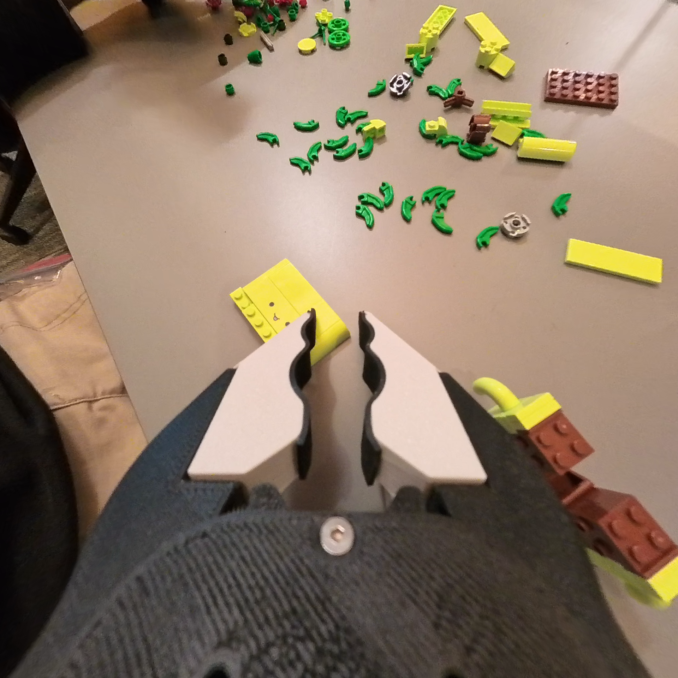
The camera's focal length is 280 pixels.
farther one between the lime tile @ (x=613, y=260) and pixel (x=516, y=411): the lime tile @ (x=613, y=260)
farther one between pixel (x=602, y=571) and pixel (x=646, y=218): pixel (x=646, y=218)
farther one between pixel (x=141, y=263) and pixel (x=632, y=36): pixel (x=632, y=36)
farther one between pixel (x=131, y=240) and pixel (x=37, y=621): pixel (x=131, y=240)
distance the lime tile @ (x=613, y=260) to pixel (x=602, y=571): 0.16 m
